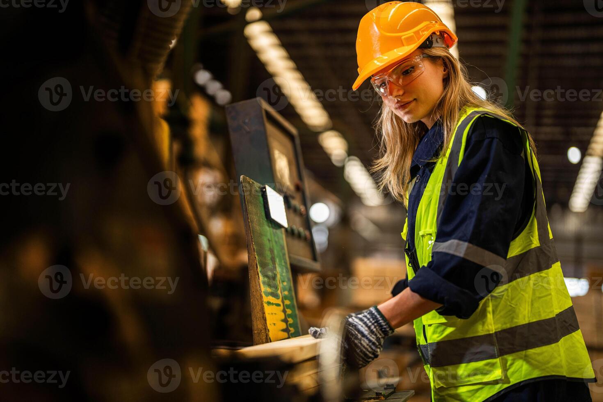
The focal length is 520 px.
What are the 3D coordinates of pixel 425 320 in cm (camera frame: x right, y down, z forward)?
(41, 39, 169)

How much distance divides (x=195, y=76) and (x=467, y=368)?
9.70 m

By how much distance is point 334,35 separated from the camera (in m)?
8.56

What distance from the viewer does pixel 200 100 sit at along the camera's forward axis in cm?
1059

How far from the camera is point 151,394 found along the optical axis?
36.9 inches

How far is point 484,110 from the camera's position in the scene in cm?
163

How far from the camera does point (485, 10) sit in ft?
24.7

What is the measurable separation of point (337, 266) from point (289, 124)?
1035cm

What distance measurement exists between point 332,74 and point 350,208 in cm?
797

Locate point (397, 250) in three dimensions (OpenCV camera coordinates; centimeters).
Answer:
(456, 234, 2450)

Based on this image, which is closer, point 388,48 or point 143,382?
point 143,382

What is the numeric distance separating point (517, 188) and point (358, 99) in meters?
9.70

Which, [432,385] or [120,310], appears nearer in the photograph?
[120,310]

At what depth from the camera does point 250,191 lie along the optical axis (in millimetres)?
2057

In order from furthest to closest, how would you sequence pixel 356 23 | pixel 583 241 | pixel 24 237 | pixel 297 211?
pixel 583 241
pixel 356 23
pixel 297 211
pixel 24 237

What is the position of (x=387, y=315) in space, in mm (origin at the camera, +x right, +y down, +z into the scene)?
(259, 347, 1562)

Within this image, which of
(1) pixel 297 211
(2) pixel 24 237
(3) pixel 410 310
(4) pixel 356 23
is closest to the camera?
(2) pixel 24 237

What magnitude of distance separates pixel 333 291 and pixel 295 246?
24.5ft

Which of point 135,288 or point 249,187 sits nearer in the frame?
point 135,288

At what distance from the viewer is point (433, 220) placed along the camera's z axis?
164 centimetres

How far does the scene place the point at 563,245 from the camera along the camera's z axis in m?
23.1

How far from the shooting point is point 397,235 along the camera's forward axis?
83.5 feet

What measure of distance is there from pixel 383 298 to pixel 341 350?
863 cm
